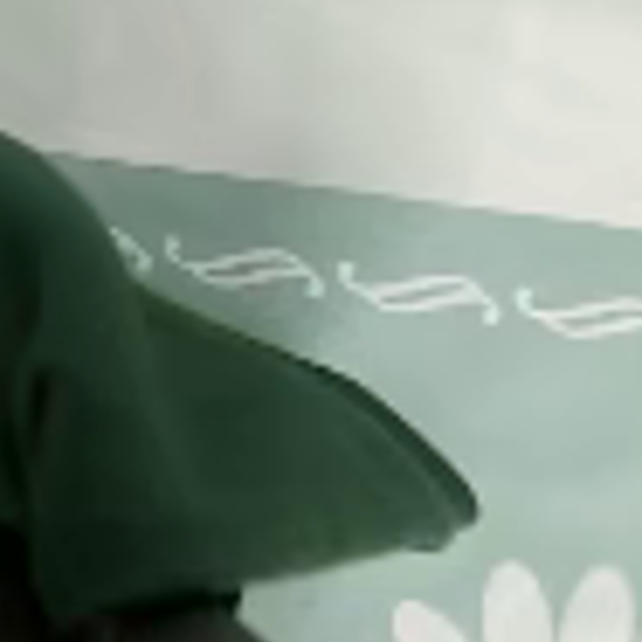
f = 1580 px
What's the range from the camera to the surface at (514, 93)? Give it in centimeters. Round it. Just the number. 33
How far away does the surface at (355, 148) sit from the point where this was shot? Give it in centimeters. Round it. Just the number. 34
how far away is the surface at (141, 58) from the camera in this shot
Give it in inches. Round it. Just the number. 13
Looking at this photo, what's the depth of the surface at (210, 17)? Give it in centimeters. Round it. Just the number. 33
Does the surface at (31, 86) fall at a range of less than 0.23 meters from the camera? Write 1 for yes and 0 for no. 0
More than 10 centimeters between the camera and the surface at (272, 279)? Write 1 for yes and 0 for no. 1
